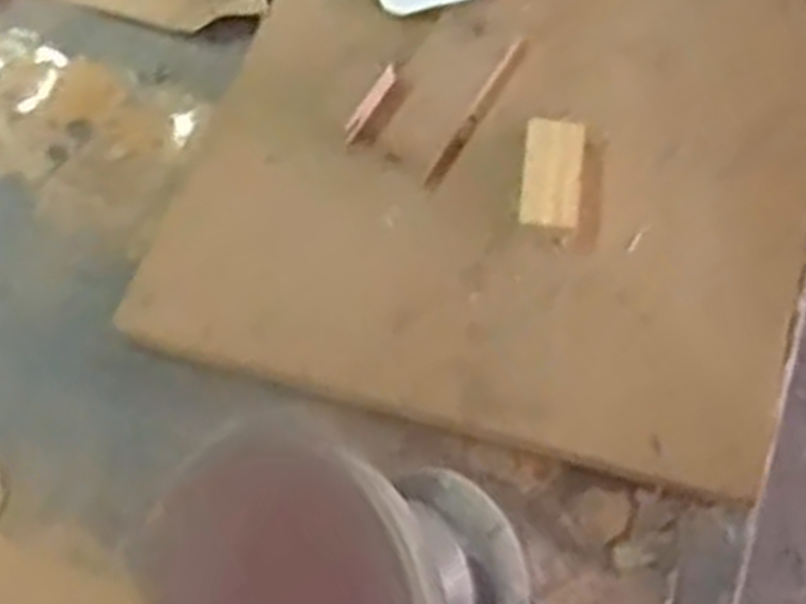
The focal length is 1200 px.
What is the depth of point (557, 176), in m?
0.610
